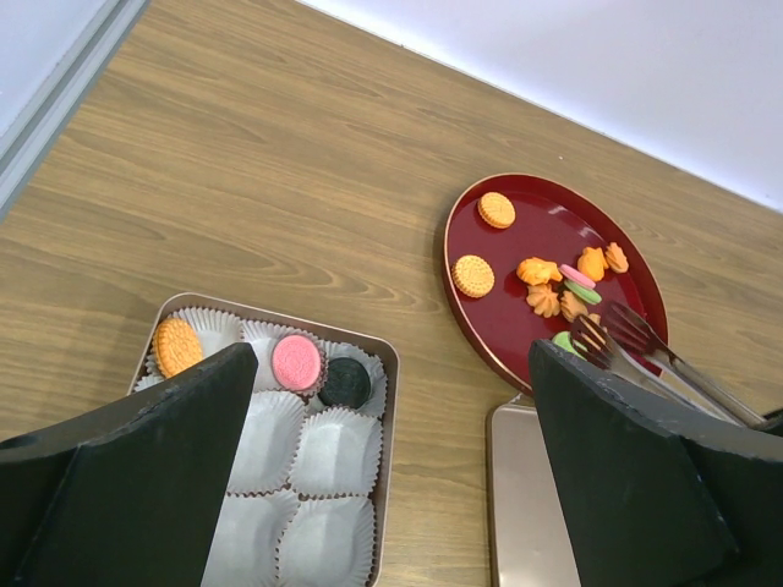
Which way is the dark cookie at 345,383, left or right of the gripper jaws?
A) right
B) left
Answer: B
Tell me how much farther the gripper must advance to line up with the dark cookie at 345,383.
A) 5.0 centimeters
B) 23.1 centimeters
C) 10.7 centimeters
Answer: C
